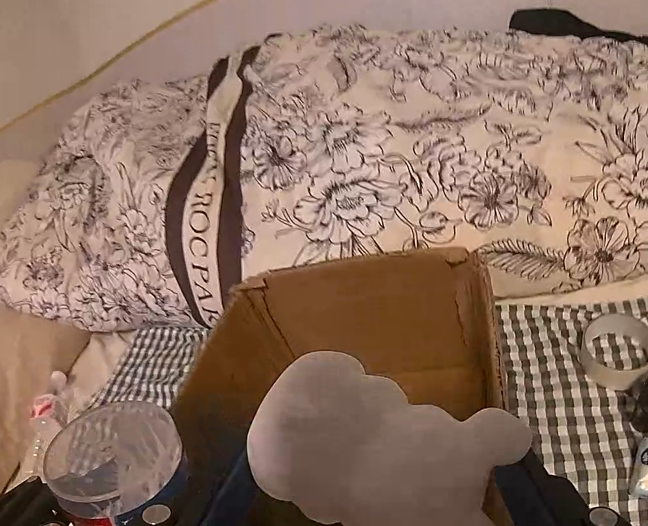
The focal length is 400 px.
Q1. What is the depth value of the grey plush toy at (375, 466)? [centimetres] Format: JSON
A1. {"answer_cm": 8.8}

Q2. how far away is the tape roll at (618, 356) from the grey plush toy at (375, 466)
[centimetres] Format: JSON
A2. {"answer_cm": 36.9}

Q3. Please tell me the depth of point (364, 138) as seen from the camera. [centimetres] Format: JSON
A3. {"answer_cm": 49.7}

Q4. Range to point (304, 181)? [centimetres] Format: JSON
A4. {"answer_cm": 51.1}

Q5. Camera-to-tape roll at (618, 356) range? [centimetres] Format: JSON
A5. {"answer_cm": 31.8}

